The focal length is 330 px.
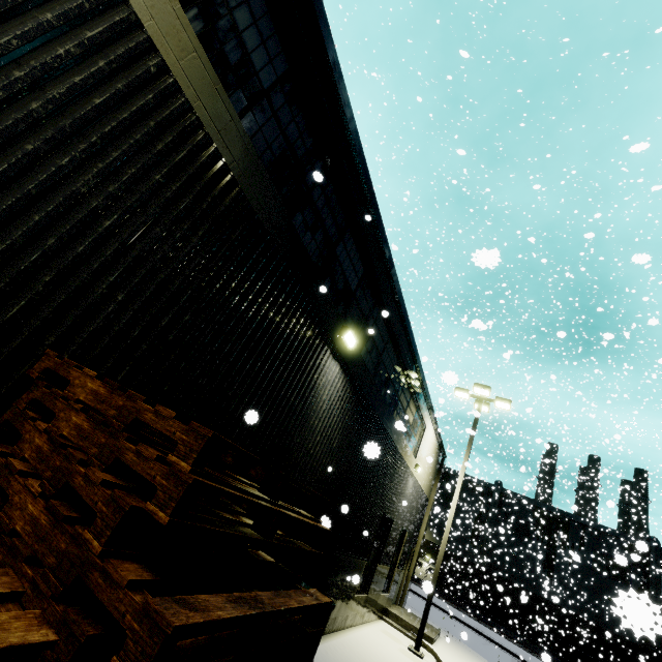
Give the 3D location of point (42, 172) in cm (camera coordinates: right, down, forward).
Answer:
(-215, -119, 247)

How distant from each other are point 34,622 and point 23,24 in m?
3.49

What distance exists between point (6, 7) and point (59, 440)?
2.85 meters

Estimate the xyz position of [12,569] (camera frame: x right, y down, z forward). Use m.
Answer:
(-1.54, 1.16, 1.60)

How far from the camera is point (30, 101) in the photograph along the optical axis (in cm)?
235

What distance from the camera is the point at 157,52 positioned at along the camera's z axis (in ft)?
9.81

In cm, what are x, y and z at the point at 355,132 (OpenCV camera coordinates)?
(41, -337, 564)

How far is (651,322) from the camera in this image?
6.68 m

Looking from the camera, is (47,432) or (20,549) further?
(47,432)

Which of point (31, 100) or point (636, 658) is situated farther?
point (636, 658)

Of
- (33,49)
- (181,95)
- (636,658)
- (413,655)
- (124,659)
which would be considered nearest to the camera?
(124,659)

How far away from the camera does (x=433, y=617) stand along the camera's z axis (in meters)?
21.9

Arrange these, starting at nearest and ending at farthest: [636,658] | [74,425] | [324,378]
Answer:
[74,425], [324,378], [636,658]

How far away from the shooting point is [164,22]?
9.84 feet

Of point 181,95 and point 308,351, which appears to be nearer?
point 181,95

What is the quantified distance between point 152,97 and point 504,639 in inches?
1576

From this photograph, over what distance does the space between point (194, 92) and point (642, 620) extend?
491cm

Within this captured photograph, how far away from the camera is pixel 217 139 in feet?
12.0

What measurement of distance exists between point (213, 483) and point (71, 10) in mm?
3510

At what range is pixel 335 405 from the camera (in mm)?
7039

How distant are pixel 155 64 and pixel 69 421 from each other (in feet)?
10.2

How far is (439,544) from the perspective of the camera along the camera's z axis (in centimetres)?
4769

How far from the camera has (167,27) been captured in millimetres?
3020
